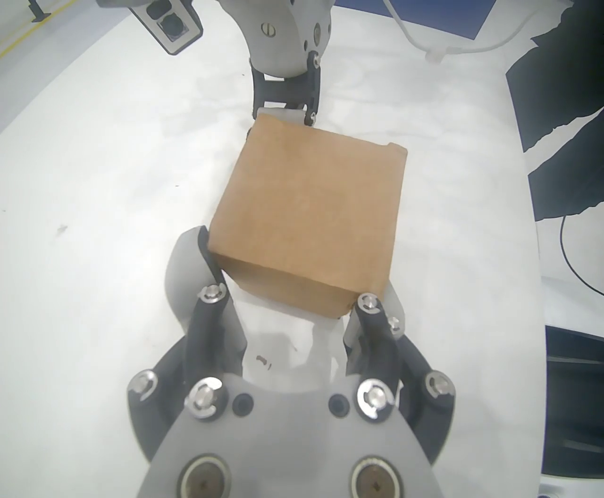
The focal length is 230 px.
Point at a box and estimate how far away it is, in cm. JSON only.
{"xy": [303, 228], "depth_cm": 9.7}
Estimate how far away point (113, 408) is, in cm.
13.9
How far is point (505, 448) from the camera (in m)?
0.13
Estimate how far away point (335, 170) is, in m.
0.11
